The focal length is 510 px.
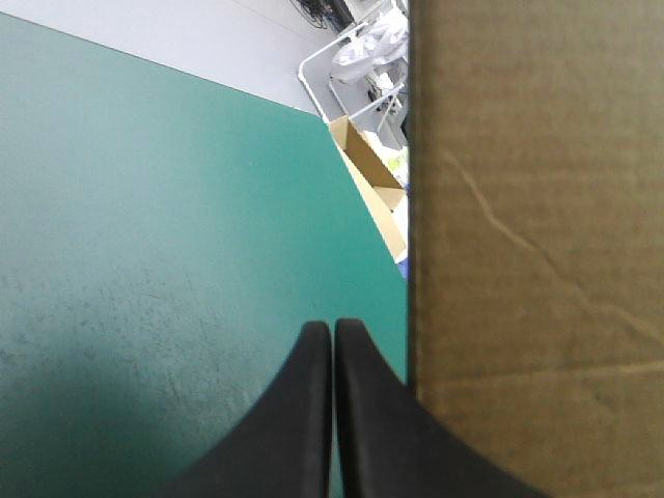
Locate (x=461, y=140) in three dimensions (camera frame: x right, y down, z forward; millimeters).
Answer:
(24, -15, 92)

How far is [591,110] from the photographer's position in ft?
0.304

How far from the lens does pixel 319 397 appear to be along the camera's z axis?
0.085 meters

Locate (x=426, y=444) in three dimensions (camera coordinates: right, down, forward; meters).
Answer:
(0.013, 0.030, 0.069)

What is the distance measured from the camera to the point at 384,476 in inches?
2.41

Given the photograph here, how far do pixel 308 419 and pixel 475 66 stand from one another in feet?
0.214

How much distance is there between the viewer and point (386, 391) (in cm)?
8.5

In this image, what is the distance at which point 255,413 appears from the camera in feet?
0.260

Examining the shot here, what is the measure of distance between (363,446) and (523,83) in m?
0.066

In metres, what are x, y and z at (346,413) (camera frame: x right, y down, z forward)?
(0.003, 0.033, 0.089)

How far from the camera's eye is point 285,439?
0.071 meters

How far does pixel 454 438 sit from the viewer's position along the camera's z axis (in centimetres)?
7.1

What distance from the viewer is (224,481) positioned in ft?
0.199

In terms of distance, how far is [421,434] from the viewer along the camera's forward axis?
0.072 meters
